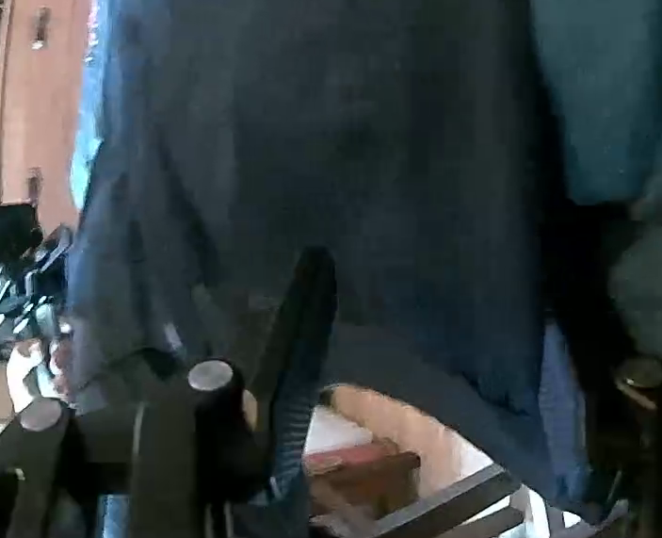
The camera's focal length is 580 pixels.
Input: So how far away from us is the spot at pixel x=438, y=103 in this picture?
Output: 11.8 cm
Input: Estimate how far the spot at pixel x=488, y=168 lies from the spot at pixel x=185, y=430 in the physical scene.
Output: 7.4 cm
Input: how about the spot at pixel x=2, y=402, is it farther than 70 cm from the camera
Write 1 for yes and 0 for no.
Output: 1
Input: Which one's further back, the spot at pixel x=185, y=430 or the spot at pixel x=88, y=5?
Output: the spot at pixel x=88, y=5
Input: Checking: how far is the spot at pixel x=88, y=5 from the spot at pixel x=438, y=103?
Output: 166.6 cm
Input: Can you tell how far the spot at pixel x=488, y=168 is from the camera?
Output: 11.0 cm
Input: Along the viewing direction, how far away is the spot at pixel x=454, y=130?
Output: 11.6 cm
